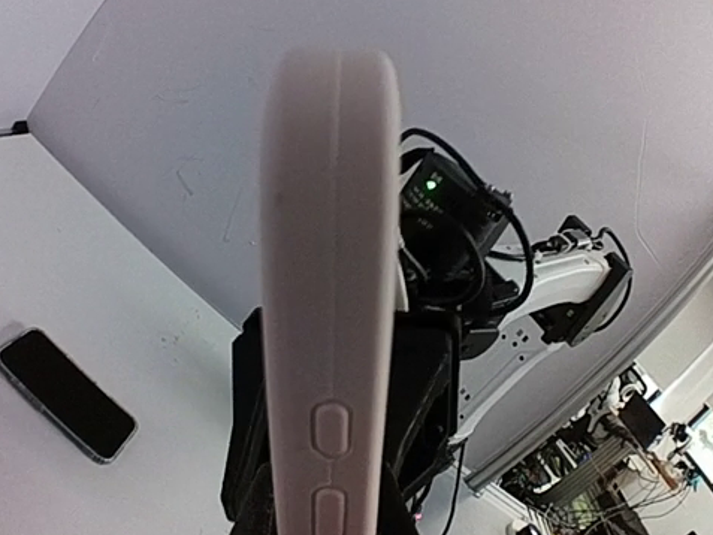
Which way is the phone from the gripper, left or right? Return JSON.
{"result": "left"}
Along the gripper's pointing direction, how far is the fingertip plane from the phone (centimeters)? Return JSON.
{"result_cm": 25.9}
